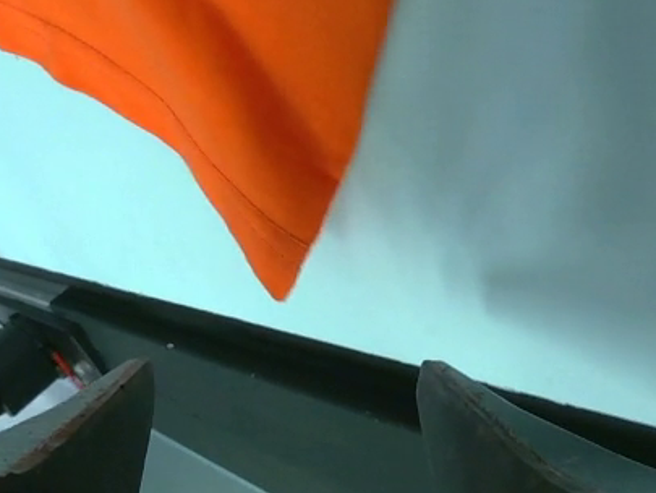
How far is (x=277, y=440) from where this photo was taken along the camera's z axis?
0.311 metres

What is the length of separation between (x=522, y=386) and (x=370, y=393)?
0.069 m

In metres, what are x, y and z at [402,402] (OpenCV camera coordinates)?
(0.027, 0.059, 0.231)

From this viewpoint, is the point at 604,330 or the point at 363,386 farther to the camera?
the point at 363,386

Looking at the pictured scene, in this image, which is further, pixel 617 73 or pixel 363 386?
pixel 363 386

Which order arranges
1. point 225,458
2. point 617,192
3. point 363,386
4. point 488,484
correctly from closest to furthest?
point 488,484 < point 617,192 < point 363,386 < point 225,458

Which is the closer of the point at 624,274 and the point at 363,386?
the point at 624,274

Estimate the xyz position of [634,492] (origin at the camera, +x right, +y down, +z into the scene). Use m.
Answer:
(0.035, 0.028, 0.071)

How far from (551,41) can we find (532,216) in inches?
1.69

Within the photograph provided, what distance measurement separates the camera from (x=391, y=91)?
15.7cm

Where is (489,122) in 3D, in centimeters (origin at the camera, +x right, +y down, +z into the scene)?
(3.7, -2.9, 14.7)

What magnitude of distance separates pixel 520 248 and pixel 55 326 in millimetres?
383

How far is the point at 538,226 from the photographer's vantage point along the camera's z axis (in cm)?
15.6

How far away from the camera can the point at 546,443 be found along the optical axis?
0.094 metres

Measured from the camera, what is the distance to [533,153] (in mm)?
145

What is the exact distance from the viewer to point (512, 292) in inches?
6.79

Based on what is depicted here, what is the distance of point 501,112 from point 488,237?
3.6cm

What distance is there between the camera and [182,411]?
1.260 feet

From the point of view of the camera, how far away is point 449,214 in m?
0.170

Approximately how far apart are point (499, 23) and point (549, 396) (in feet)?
0.361

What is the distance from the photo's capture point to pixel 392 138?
0.545 feet

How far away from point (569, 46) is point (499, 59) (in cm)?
1.5

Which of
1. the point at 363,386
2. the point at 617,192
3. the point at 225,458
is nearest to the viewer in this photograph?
the point at 617,192
